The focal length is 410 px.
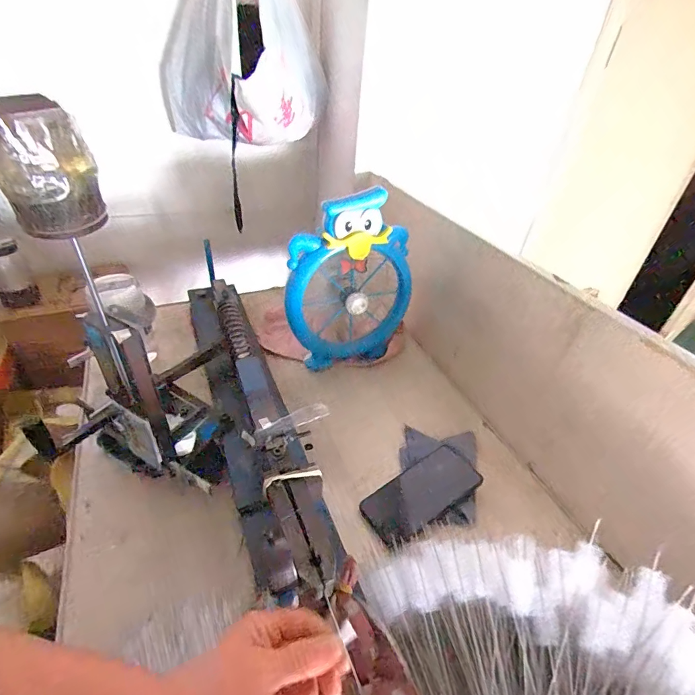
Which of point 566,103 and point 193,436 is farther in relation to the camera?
point 566,103

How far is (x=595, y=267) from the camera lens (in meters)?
1.912

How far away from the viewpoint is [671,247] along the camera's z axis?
1856 millimetres

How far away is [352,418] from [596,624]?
435 millimetres

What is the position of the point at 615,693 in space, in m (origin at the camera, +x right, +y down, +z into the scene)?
(0.207, 0.267, 0.317)

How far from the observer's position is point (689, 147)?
1.603 m

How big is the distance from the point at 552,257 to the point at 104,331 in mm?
1839

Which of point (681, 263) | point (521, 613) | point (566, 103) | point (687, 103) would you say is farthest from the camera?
point (681, 263)

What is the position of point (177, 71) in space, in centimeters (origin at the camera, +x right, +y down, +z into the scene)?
(-31.9, -51.8, 77.1)

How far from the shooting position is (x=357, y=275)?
709 millimetres

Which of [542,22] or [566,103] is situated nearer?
[542,22]

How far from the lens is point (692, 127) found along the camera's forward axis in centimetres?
154.8

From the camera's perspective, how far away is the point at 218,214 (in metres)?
1.283

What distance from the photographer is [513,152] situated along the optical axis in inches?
55.85

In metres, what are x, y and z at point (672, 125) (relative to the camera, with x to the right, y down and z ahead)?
(1.202, -0.822, 1.520)

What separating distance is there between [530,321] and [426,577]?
37.5 cm

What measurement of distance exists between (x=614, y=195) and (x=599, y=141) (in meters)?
0.295

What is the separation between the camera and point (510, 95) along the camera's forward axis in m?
1.246

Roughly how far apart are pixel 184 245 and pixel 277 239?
0.340 m

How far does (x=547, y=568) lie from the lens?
13.67 inches

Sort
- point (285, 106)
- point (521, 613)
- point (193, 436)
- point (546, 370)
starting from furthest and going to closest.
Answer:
1. point (285, 106)
2. point (546, 370)
3. point (193, 436)
4. point (521, 613)

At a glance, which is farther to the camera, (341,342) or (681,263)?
(681,263)

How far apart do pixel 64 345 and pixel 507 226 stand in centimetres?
155.8
